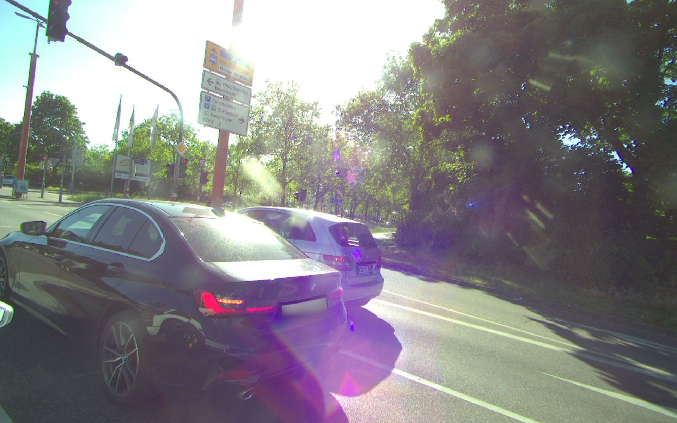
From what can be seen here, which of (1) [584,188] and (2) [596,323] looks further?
(1) [584,188]

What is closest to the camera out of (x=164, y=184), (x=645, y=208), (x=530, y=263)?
(x=530, y=263)

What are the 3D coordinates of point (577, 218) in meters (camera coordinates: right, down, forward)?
(10.11, -0.11, 14.84)

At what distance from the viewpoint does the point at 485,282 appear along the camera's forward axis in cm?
1115

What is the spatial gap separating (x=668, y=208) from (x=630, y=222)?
3.05 meters

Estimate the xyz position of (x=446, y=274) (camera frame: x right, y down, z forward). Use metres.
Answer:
(3.66, 1.77, 11.94)

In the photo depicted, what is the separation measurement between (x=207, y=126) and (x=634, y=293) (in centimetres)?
1482

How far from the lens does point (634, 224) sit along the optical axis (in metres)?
13.4

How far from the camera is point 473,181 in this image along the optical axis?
501 inches

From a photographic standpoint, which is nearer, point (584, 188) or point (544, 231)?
point (544, 231)

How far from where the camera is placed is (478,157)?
11.9 meters

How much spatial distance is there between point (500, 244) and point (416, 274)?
4.05 m

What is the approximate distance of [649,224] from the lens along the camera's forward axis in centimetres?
1365

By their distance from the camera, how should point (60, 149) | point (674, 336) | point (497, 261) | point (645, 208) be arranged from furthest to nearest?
1. point (60, 149)
2. point (645, 208)
3. point (497, 261)
4. point (674, 336)

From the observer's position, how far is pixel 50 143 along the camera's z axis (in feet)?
167

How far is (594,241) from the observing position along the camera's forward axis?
11.7 m

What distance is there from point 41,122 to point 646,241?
69609 mm

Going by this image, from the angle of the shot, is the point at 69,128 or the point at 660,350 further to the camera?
the point at 69,128

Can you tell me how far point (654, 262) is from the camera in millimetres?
10878

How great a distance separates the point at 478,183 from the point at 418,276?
155 inches

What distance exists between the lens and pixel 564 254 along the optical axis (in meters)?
12.1

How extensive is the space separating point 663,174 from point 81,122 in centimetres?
7269

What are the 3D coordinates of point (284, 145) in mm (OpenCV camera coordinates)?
(-6100, -7940, 37897)
